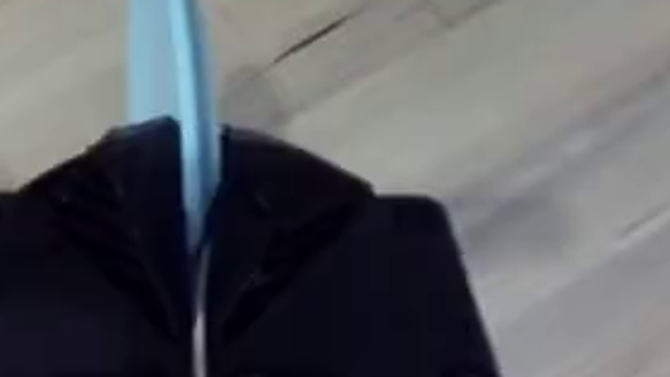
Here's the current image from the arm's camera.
For this image, determine the depth of point column 618, row 121. [millimeters] Digits only.

506

For this image, determine the depth of point column 546, row 49. [millimeters] Digits only.

507

For this image, determine the depth of point column 524, row 286. [millimeters] Digits only.

482

For this image, determine the depth of point column 104, row 34. [millimeters] Digits only.

468

For this image, determine the depth of point column 603, row 63. [millimeters] Digits only.

511

For this image, determine the depth of point column 644, row 73. [millimeters] Digits only.

513

Length of the straight line joining point column 3, row 186 and point column 104, row 34 (millimeters)? Digits only.

99

So is point column 3, row 186 further from the camera than 800mm, would you say? Write 1 for yes and 0 for no.

0

